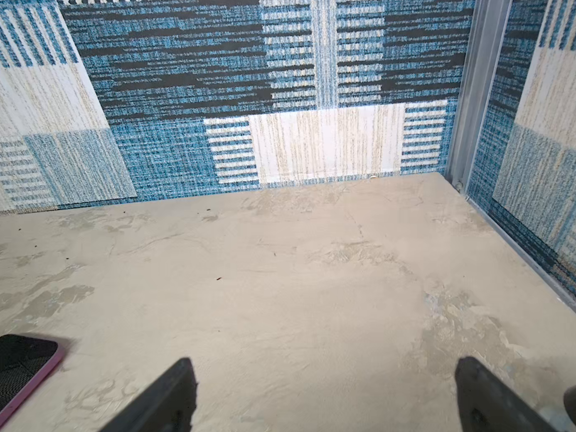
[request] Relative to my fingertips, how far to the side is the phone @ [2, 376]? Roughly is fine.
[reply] Roughly 26 cm left.
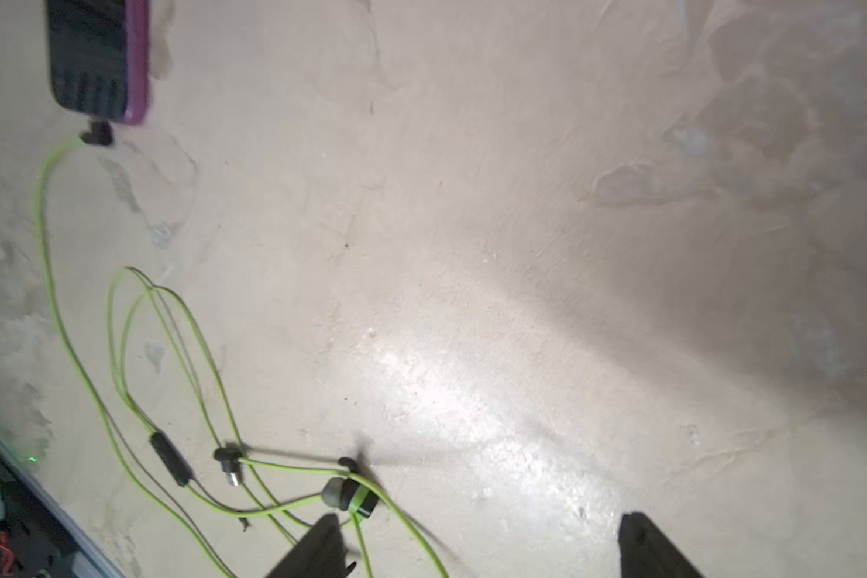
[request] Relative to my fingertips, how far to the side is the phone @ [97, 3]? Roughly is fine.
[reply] Roughly 20 cm left.
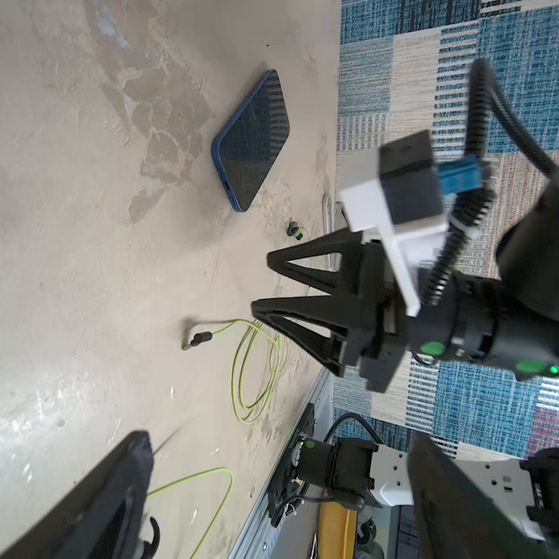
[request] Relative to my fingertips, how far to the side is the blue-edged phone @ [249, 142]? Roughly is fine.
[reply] Roughly 3 cm left.
